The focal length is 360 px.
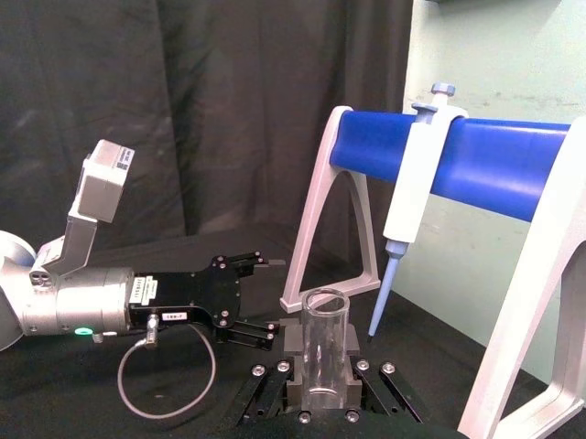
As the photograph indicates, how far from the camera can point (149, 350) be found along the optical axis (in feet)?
1.390

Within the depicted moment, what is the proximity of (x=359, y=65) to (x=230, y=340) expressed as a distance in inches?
25.58

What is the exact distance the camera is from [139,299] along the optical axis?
1.028 ft

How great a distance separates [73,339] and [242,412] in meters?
0.422

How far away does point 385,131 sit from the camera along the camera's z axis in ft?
1.249

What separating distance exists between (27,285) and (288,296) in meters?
0.308

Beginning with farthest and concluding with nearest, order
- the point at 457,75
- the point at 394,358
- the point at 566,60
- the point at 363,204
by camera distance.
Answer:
the point at 457,75, the point at 566,60, the point at 363,204, the point at 394,358

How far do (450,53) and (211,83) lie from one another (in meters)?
0.488

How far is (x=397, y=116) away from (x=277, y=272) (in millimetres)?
343

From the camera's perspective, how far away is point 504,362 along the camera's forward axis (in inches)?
9.96

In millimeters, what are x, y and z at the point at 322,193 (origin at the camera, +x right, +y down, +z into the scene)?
(40, -35, 475)

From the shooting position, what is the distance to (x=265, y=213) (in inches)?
33.90

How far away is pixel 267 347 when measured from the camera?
12.82 inches

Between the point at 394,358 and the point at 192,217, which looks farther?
the point at 192,217

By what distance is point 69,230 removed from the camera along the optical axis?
0.835 feet

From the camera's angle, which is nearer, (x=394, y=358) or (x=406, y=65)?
(x=394, y=358)

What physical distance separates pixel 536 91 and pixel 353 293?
0.467 meters

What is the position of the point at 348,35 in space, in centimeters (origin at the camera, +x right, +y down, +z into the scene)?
(11.5, -38.2, 73.9)

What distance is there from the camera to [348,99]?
0.788 m

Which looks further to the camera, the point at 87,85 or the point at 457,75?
the point at 457,75

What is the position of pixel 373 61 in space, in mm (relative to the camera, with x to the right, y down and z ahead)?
(170, -335, 758)

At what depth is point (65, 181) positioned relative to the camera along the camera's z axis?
0.642m

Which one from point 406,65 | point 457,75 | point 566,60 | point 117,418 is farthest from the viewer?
point 406,65
